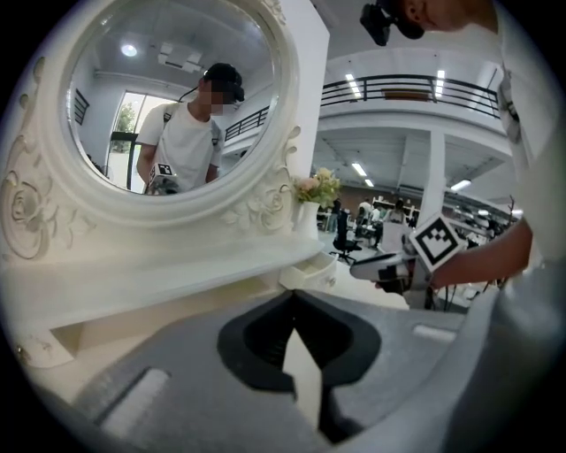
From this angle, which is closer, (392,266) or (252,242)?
(392,266)

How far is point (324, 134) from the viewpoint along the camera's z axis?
2453mm

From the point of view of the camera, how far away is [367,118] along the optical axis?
1.67 meters

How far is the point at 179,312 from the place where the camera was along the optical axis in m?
0.17

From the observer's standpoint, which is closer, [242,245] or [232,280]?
[232,280]

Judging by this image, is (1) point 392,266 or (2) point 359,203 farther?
(2) point 359,203

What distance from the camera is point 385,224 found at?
152.5 cm

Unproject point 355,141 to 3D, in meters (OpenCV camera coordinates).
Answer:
(1.478, -1.859, 2.498)

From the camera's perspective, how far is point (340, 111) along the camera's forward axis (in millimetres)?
1876

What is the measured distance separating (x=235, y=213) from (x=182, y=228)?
4.40 inches

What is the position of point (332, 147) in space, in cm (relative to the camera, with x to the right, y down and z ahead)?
(116.9, -207.4, 318.3)

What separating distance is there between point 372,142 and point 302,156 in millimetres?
3000

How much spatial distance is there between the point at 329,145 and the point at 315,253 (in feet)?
11.95

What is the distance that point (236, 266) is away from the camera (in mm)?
206

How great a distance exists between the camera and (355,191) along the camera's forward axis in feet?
15.83

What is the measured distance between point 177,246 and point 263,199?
0.687ft

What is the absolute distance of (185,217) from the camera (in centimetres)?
19.4

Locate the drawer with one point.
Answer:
(310, 272)
